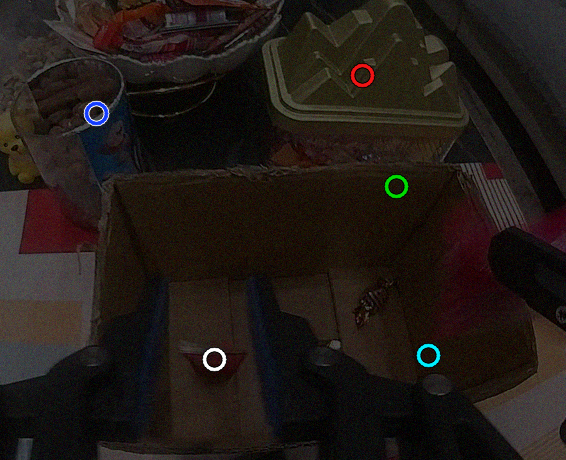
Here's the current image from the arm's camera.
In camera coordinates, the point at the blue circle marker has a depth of 30.4cm.
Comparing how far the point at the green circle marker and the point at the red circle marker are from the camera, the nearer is the point at the green circle marker.
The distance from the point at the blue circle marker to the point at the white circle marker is 23.6cm.
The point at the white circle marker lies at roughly 27.9cm from the camera.
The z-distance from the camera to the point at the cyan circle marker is 30.2cm.
